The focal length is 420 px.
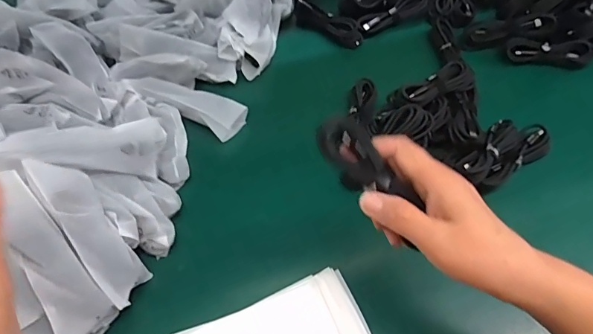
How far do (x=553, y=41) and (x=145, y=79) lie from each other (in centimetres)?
54.0

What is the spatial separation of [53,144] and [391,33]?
46.3cm

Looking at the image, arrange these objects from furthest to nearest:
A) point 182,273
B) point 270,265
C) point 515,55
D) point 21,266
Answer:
1. point 515,55
2. point 270,265
3. point 182,273
4. point 21,266

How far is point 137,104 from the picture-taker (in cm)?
49.9

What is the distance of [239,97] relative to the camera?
1.787ft

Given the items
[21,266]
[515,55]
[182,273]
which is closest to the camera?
[21,266]

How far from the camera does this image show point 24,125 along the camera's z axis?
1.400 feet

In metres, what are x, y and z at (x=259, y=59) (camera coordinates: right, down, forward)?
(-0.048, -0.140, 0.543)

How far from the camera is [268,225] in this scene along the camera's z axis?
20.27 inches

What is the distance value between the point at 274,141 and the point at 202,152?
10.0 centimetres

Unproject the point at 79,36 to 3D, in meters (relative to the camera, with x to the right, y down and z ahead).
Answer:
(-0.270, -0.163, 0.514)

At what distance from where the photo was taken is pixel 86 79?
0.500m

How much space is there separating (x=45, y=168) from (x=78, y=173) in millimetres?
29

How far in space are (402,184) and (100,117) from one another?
0.332m

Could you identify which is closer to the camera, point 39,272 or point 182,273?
point 39,272

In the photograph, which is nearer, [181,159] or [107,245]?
[107,245]

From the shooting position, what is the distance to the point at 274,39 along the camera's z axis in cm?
58.8

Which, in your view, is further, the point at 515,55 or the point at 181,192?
the point at 515,55

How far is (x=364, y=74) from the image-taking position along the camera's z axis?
2.077 feet

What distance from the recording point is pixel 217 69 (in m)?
0.542

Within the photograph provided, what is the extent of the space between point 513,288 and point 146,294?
12.73 inches

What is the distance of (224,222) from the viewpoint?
494 millimetres

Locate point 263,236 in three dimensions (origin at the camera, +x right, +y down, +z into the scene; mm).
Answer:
(-39, 83, 510)
